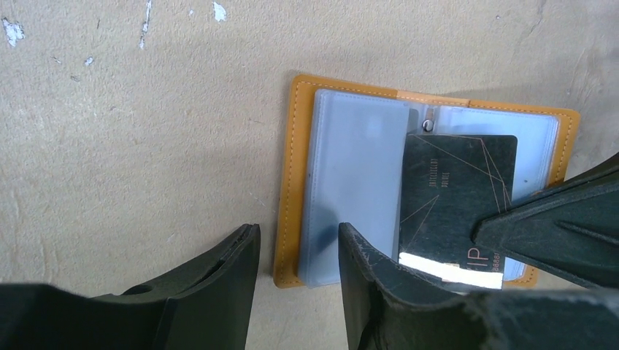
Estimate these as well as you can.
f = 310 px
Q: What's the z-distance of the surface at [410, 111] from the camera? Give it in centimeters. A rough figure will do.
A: 16 cm
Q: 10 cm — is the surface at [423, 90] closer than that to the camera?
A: No
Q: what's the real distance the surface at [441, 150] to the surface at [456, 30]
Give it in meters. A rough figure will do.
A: 0.07 m
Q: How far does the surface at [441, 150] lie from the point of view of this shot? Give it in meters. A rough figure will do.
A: 0.16 m
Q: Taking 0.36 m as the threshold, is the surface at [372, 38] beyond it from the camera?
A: No
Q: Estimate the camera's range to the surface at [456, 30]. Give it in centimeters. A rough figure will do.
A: 17 cm
